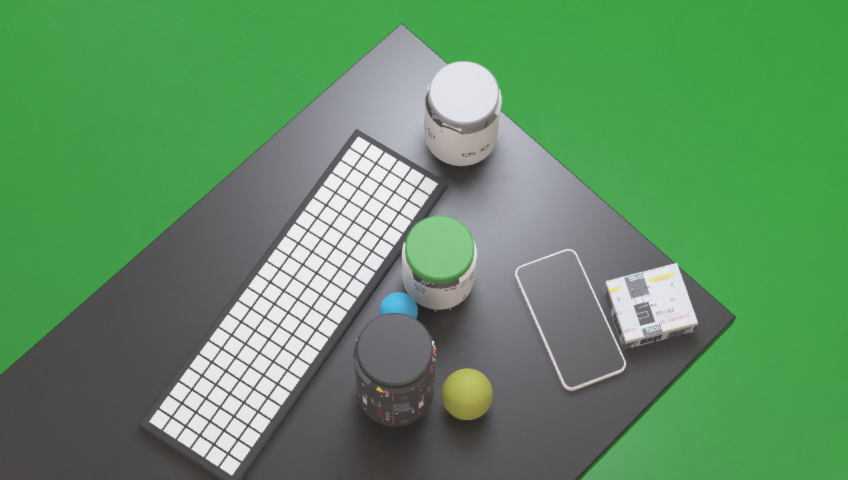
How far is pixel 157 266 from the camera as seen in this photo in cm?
197.0

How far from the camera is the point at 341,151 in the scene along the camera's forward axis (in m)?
2.012

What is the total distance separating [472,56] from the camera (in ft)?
9.701

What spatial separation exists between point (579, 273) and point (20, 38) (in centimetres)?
138.3

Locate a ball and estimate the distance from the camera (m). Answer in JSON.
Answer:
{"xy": [467, 394], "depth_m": 1.858}

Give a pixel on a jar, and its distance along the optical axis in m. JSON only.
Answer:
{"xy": [394, 369], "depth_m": 1.771}

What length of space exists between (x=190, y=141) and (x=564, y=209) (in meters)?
1.056

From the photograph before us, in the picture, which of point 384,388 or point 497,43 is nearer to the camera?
point 384,388

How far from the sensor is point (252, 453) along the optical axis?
187.3 centimetres

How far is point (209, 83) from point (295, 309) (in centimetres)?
107.9

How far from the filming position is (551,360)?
1.931 m

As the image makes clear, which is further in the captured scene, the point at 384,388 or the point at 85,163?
the point at 85,163

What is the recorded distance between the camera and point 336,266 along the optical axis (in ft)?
6.422

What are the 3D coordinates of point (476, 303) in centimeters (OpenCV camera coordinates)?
(6.0, 7.3, 195.7)

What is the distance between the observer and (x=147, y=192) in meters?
2.853

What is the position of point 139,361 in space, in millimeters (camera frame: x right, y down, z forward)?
(-321, 137, 1926)

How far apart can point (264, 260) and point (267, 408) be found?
177mm

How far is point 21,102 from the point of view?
9.557 feet
